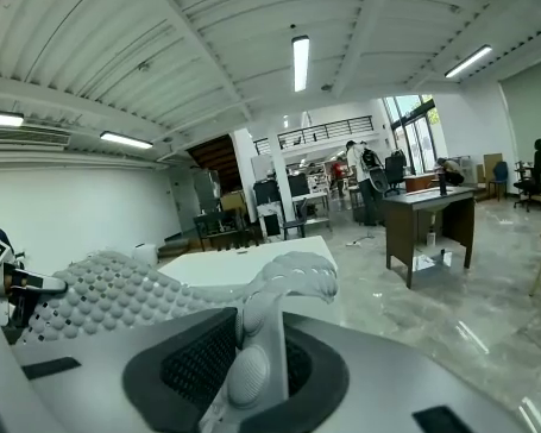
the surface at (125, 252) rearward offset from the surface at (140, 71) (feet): 5.6
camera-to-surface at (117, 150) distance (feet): 9.6
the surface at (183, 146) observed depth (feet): 12.5
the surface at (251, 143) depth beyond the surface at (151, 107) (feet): 10.7
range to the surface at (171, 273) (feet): 4.2
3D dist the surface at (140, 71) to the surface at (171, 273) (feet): 7.6
